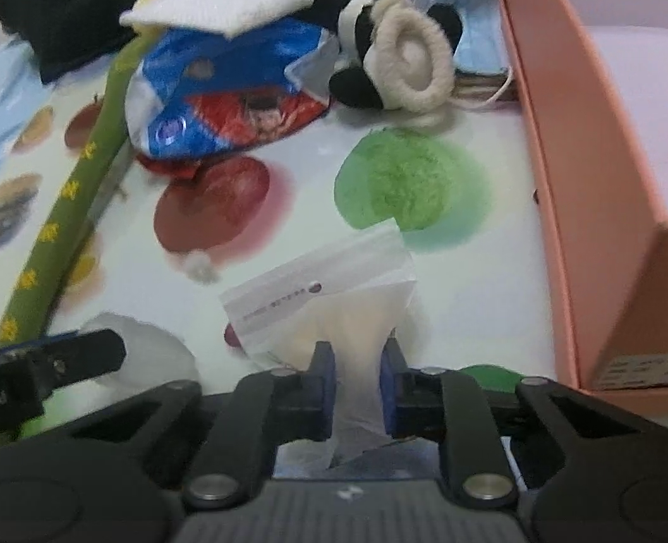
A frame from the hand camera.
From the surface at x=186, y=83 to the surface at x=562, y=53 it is 0.245 m.
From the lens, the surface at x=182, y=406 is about 0.082 m away.
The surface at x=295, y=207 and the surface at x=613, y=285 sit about 0.197 m from each other.
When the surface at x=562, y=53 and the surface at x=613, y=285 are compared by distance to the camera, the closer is the surface at x=613, y=285.
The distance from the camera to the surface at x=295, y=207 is 0.274 m.
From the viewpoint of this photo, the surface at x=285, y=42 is 0.304 m away.
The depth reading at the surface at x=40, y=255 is 0.267 m.
